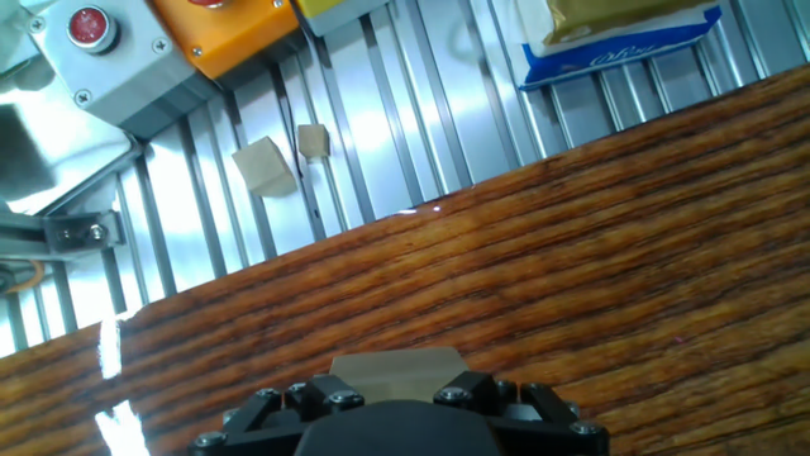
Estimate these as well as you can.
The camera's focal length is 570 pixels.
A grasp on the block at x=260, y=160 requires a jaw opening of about 33 mm.
